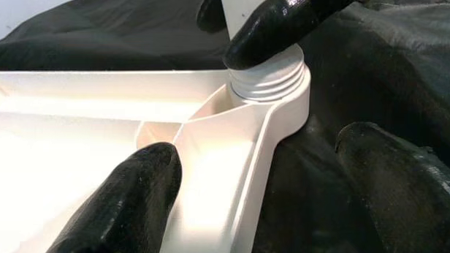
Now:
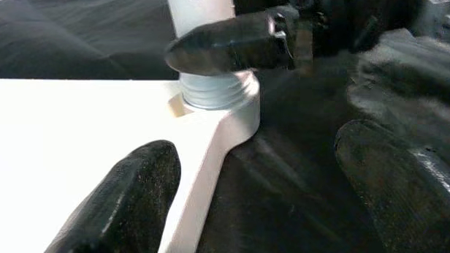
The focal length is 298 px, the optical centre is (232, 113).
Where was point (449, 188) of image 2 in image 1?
on the gripper
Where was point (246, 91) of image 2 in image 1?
[296, 80]
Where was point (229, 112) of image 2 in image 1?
[278, 102]
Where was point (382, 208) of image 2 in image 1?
on the gripper
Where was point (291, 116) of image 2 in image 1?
[340, 102]
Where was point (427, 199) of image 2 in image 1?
on the gripper
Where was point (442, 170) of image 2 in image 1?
on the gripper
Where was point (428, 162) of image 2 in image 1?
on the gripper
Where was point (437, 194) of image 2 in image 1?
on the gripper
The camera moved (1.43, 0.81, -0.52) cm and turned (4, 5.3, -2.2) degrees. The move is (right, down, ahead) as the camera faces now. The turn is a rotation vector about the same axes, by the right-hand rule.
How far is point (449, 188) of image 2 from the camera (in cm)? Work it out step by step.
Same point in image 1: it moves with the camera, so can't triangulate
Depth by eye ≈ 6.0 cm
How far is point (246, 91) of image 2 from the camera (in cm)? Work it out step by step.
Same point in image 1: (296, 80)
Lens distortion: small
With the camera's turn undone = (296, 80) rotated by (-4, -5.3, 2.2) degrees = (268, 103)
Shift in x = 268 − 246 = 22 px
Pixels from centre = 268 − 232 = 36 px
Depth = (focal length × move right − pixels from centre × move ahead) ÷ shift = (298 × 1.43 − 36 × (-0.52)) ÷ 22 = (426.14 − (-18.72)) ÷ 22 = 444.86 ÷ 22 = 20.2 cm
